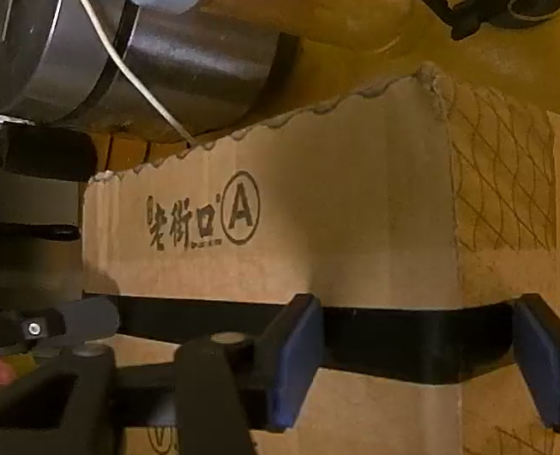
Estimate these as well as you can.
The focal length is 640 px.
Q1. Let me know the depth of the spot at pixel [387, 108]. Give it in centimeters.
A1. 13.0

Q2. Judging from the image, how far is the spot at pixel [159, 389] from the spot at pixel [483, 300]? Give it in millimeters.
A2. 68

